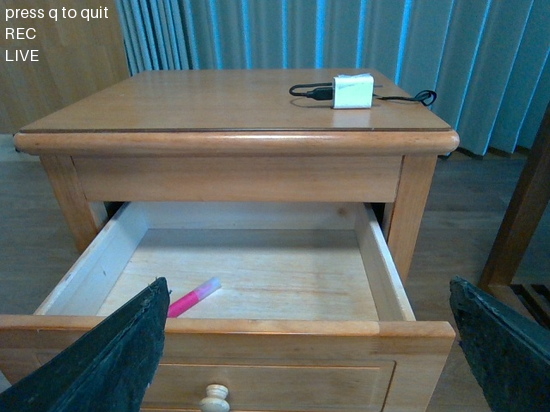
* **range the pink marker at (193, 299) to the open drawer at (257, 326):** 17.6 centimetres
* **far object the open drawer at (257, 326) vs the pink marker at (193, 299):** the pink marker
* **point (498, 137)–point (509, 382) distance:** 182.3 centimetres
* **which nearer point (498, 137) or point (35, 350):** point (35, 350)
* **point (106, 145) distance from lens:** 36.3 centimetres
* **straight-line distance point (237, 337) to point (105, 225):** 27.2 centimetres
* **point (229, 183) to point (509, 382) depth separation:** 31.8 centimetres
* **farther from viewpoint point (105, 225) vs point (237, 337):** point (105, 225)
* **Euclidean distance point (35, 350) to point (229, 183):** 23.5 centimetres
